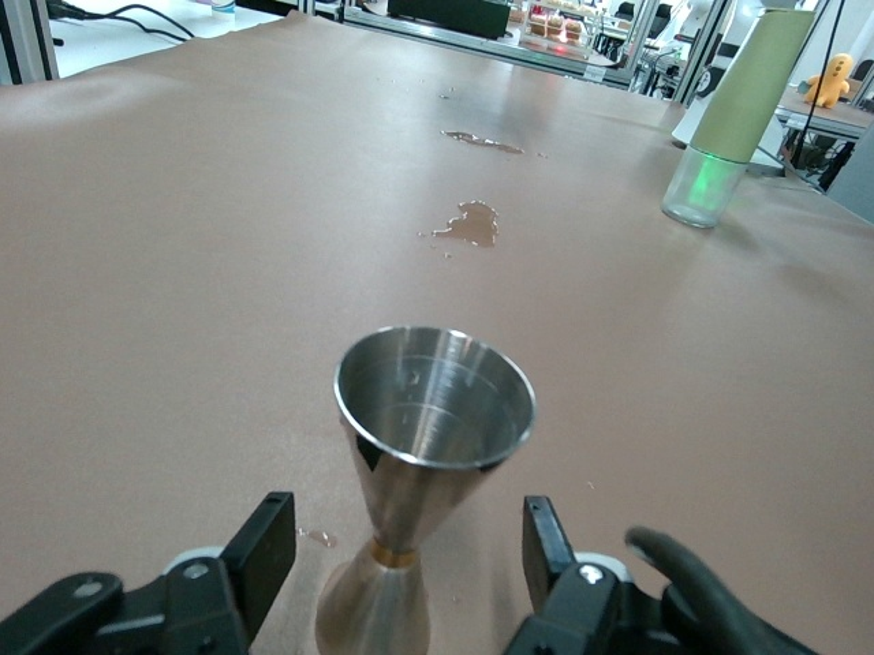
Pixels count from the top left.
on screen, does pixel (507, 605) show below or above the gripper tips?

below

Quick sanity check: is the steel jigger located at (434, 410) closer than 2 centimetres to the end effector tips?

no

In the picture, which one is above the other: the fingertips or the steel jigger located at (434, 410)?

the steel jigger located at (434, 410)

